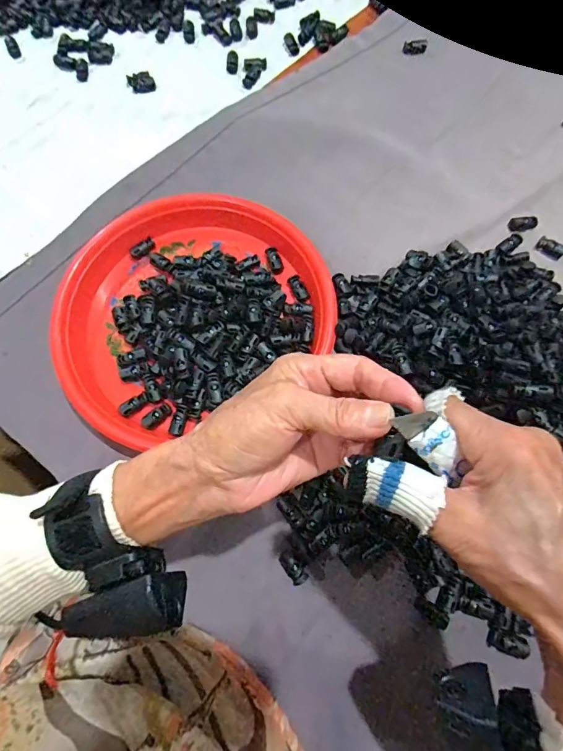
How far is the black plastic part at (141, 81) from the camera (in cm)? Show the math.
Edges: (127, 82), (155, 83)
Actual size ≈ 3.4 cm
Size in pixels = √((155 - 127)² + (83 - 82)²) = 28 px
Focal length ≈ 410 px
Depth = focal length · actual size / size in pixels = 410 · 3.4 / 28 = 49.8 cm
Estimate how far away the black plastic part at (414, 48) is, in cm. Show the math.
Edges: (402, 49), (427, 46)
Actual size ≈ 3.1 cm
Size in pixels = √((427 - 402)² + (49 - 46)²) = 25 px
Depth = focal length · actual size / size in pixels = 410 · 3.1 / 25 = 50.8 cm
